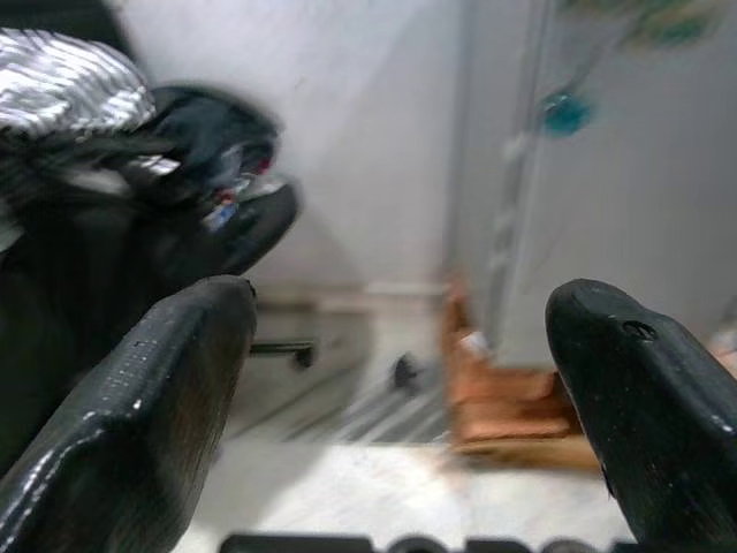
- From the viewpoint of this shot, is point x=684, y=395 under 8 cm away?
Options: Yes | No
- Yes
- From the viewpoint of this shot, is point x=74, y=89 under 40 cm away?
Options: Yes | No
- No
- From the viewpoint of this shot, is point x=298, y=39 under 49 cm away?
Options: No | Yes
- No
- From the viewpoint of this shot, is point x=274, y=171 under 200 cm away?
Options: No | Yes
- Yes
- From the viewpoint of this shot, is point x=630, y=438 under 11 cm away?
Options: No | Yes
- Yes
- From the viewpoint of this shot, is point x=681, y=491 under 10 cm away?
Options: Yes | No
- Yes
